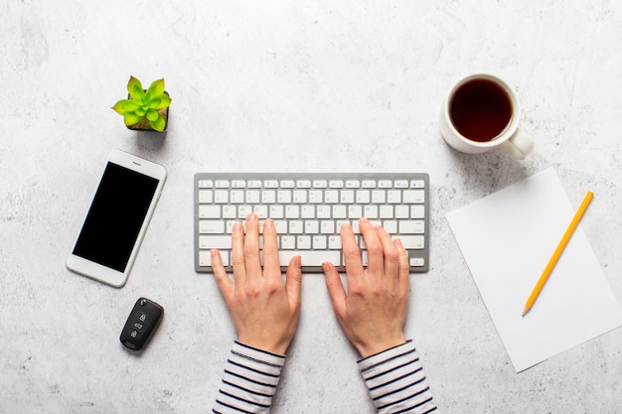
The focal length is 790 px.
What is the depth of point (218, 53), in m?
0.969
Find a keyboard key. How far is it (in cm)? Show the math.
Pixel: (310, 257)
Edges: (278, 256), (340, 257)
Span in pixels = √((340 − 278)² + (257 − 256)²) = 62 px
Physical span ≈ 7.5 cm
Distance = focal length × physical span ÷ span in pixels = 790 × 7.5 ÷ 62 = 95.6 cm
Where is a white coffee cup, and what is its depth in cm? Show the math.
Pixel: (484, 117)
Edges: (449, 92), (530, 151)
Span in pixels = √((530 − 449)² + (151 − 92)²) = 100 px
Physical span ≈ 11.7 cm
Distance = focal length × physical span ÷ span in pixels = 790 × 11.7 ÷ 100 = 92.4 cm
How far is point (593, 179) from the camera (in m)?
0.971
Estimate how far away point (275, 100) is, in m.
0.969
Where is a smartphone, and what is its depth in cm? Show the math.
Pixel: (116, 218)
Edges: (92, 278), (141, 158)
Span in pixels = √((141 − 92)² + (278 − 158)²) = 130 px
Physical span ≈ 15.9 cm
Distance = focal length × physical span ÷ span in pixels = 790 × 15.9 ÷ 130 = 96.6 cm
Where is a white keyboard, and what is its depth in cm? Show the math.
Pixel: (311, 212)
Edges: (196, 212), (428, 212)
Span in pixels = 428 − 196 = 232 px
Physical span ≈ 28.3 cm
Distance = focal length × physical span ÷ span in pixels = 790 × 28.3 ÷ 232 = 96.4 cm
